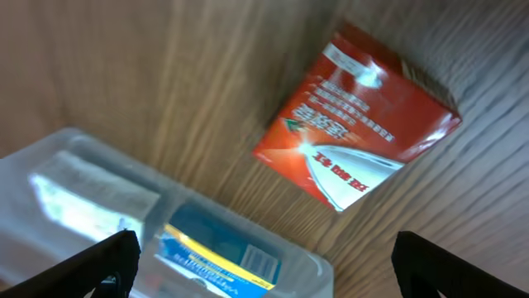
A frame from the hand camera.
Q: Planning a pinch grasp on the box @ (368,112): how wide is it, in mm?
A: Around 68 millimeters
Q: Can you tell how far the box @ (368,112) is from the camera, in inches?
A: Around 5.1 inches
